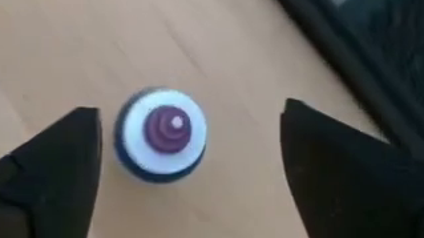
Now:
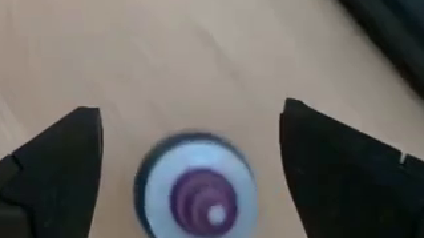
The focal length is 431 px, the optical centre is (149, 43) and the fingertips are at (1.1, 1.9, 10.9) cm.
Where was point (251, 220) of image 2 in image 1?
[203, 133]
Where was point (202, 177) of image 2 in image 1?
[166, 111]
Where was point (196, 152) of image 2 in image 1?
[160, 97]
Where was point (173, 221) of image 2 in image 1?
[147, 142]
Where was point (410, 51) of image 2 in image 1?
[341, 49]
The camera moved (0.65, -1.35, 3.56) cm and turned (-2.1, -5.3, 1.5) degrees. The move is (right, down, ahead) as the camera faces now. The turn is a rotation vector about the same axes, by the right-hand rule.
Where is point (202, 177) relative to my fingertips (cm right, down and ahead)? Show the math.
Match in image 1: (166, 111)
Lens distortion: small
Without the rotation = (166, 111) rotated by (2.1, 5.3, -1.5) degrees = (208, 94)
Disparity in y = 94 − 177 = -83 px
Pixels from centre = 94 − 43 = 51 px
Depth = (focal length × move down − pixels from centre × move ahead) ÷ disparity = (431 × (-1.35) − 51 × 3.56) ÷ (-83) = (-581.85 − 181.56) ÷ (-83) = -763.41 ÷ (-83) = 9.2 cm
Right of the camera = (x − centre x) × depth ÷ focal length = (202 − 149) × 9.2 ÷ 431 = 1.1 cm
Down from the camera = (y − centre y) × depth ÷ focal length = (177 − 43) × 9.2 ÷ 431 = 2.9 cm
Offset = (right, down, depth) − fingertips = (1.1, 2.9, 9.2) − (1.1, 1.9, 10.9) = (0.0, 1.0, -1.7) cm
Between the fingers? yes
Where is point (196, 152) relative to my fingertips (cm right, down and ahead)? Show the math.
Match in image 1: (160, 97)
Lens distortion: small
Without the rotation = (160, 97) rotated by (2.1, 5.3, -1.5) degrees = (201, 80)
Disparity in y = 80 − 152 = -72 px
Pixels from centre = 80 − 43 = 37 px
Depth = (focal length × move down − pixels from centre × move ahead) ÷ disparity = (431 × (-1.35) − 37 × 3.56) ÷ (-72) = (-581.85 − 131.72) ÷ (-72) = -713.57 ÷ (-72) = 9.9 cm
Right of the camera = (x − centre x) × depth ÷ focal length = (196 − 149) × 9.9 ÷ 431 = 1.1 cm
Down from the camera = (y − centre y) × depth ÷ focal length = (152 − 43) × 9.9 ÷ 431 = 2.5 cm
Offset = (right, down, depth) − fingertips = (1.1, 2.5, 9.9) − (1.1, 1.9, 10.9) = (0.0, 0.6, -1.0) cm
Between the fingers? yes
